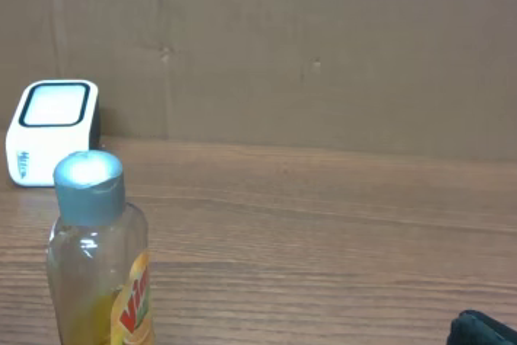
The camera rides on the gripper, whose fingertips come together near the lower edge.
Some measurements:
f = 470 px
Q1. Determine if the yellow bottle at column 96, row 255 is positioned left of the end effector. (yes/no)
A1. Yes.

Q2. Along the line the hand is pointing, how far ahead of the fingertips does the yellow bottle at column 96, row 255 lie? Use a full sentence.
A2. The approach depth from the fingertips to the yellow bottle at column 96, row 255 is about 0.106 m.

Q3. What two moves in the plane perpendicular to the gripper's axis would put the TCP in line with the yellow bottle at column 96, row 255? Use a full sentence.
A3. In the gripper's own frame, pointing the fingers straight at the yellow bottle at column 96, row 255 calls for a shift of 0.058 m to the left and 0.058 m down.

